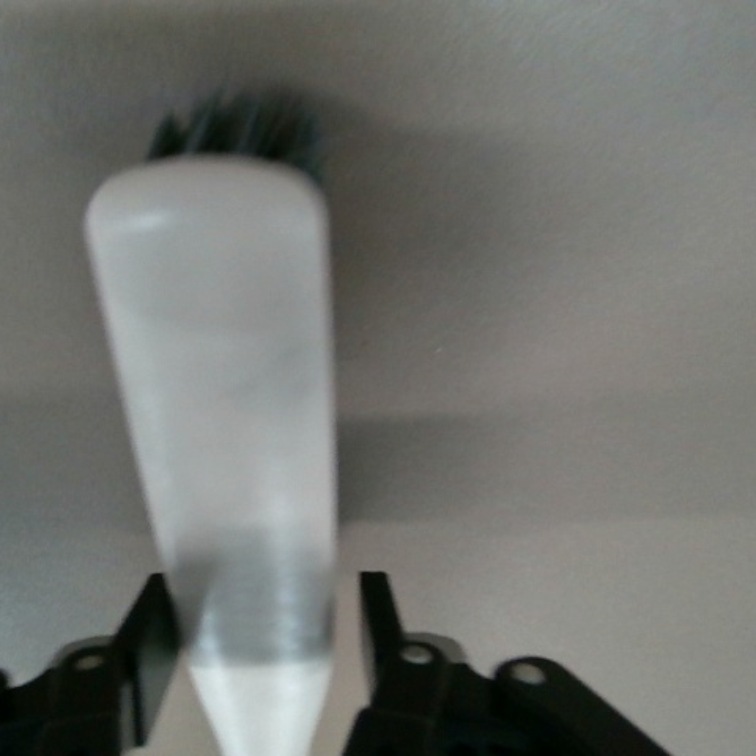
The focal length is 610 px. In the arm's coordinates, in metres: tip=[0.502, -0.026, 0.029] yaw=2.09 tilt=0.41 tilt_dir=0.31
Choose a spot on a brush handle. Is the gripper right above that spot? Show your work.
Brush handle: pixel (207, 244)
Where the gripper would land: (267, 602)
Gap right in the image ≈ -0.004 m
Gap up in the image ≈ 0.102 m
Image right, in the arm's axes = (cos(yaw), sin(yaw)) = (cos(2.09), sin(2.09)) = (-0.496, 0.868)
Image up, in the arm's axes = (-sin(yaw), cos(yaw)) = (-0.868, -0.496)
Move = gap right × image right + gap up × image up = -0.004 × (-0.496, 0.868) + 0.102 × (-0.868, -0.496) = (-0.087, -0.054) m
New position = tip + move = (0.502, -0.026) + (-0.087, -0.054) = (0.415, -0.080) m
Length of the move = √((-0.087)² + (-0.054)²) = 0.102 m
Lined up (within 0.02 m)? 0.102 ≥ 0.02, so no
